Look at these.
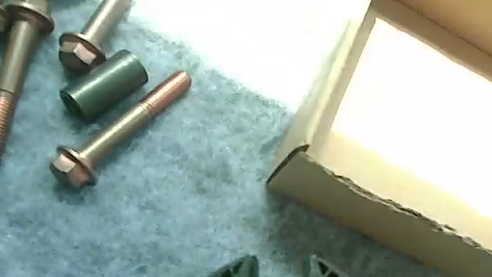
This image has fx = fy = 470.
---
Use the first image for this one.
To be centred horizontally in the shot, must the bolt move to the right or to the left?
right
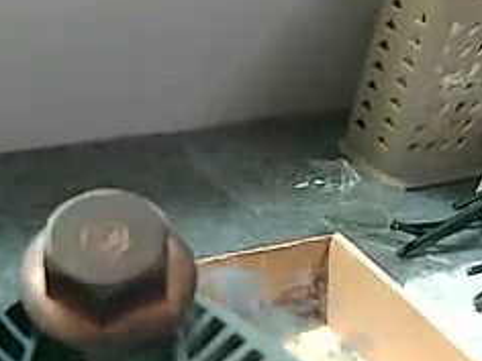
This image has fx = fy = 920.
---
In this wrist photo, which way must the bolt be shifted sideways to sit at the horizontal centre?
right
